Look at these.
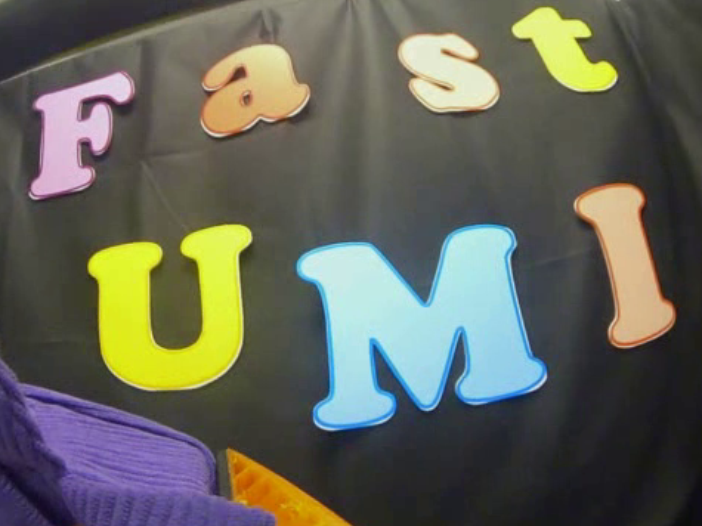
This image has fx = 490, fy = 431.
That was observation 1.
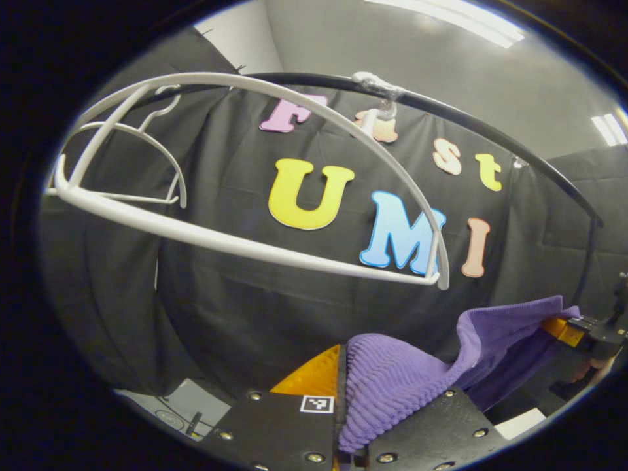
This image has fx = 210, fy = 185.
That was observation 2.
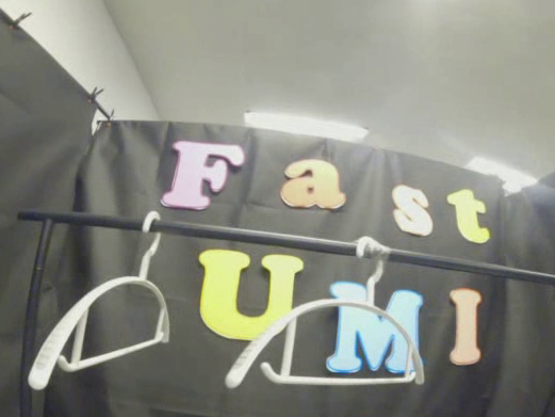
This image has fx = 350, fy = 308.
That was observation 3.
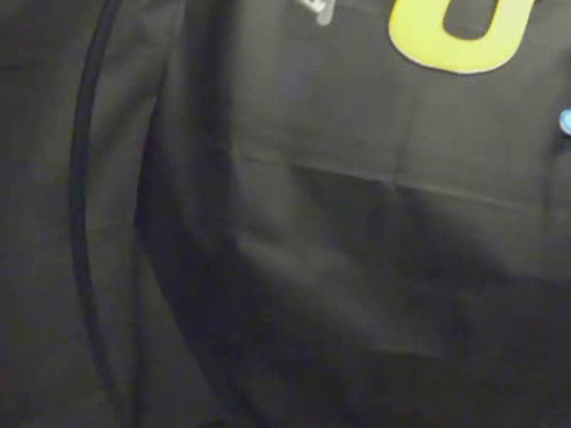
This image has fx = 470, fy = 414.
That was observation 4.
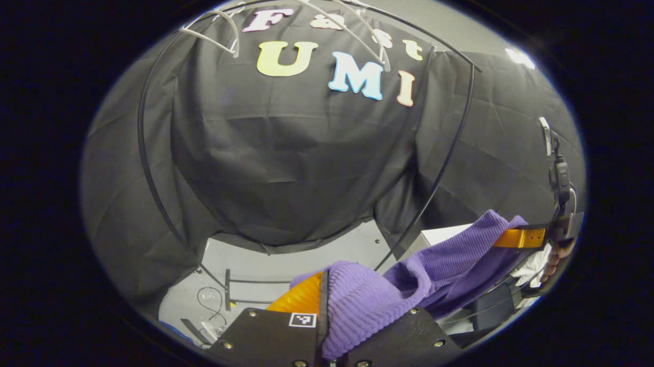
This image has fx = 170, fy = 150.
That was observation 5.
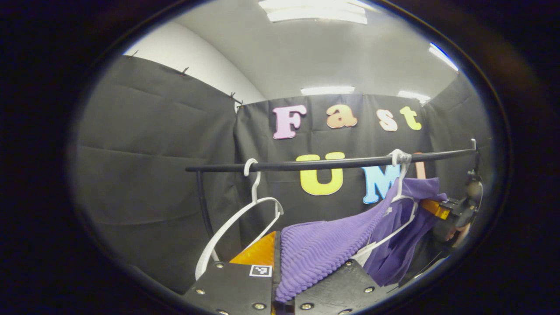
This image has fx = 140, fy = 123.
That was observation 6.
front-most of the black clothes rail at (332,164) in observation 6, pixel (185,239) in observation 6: black clothes rail at (332,164) in observation 6
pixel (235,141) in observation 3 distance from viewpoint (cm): 131.3
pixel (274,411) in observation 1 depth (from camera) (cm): 65.3
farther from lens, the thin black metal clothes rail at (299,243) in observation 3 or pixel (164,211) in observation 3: pixel (164,211) in observation 3
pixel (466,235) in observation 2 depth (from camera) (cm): 71.6
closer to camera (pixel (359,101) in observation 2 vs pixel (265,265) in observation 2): pixel (265,265) in observation 2
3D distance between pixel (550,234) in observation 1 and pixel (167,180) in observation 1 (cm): 65.5
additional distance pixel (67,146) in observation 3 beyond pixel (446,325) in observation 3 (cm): 17.4
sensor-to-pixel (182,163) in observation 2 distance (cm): 84.0
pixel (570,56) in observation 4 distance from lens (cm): 74.9
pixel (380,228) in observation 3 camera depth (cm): 120.1
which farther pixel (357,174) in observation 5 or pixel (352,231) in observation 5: pixel (352,231) in observation 5
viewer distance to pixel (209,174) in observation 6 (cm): 87.6
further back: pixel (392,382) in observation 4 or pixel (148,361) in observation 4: pixel (148,361) in observation 4
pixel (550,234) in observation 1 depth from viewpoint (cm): 71.2
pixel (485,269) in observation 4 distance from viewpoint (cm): 84.9
